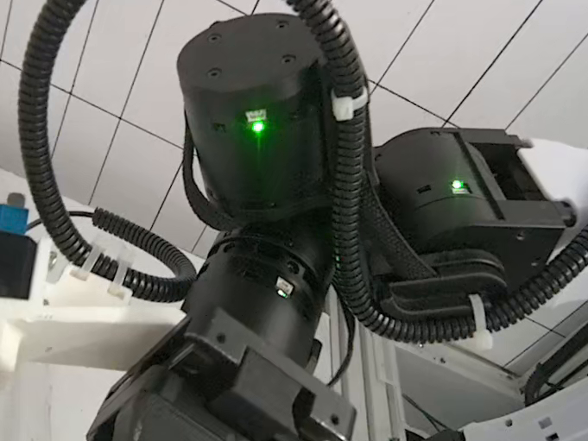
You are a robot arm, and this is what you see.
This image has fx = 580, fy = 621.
Find the distance between point (587, 167) and the camera. A rough figure will do.
Answer:
28 cm, roughly.
Report the depth value at point (151, 151). A rough figure will do.
Answer:
I'd say 64 cm.
the depth at point (30, 299)? A rough figure will do.
Answer:
The depth is 17 cm.
I'm wondering how far point (498, 219) is from point (151, 425). A rough figure will do.
Answer:
Approximately 15 cm.
Are the camera and point (498, 219) separated by more than 30 cm?
Answer:
no
Range to point (357, 11)? A rough figure will do.
Answer:
Looks like 55 cm.
Depth estimate for point (444, 184), please. A rough figure will do.
Answer:
24 cm from the camera.
What's the distance from my viewpoint to point (151, 425)? A rough figure will do.
Answer:
It's 17 cm away.
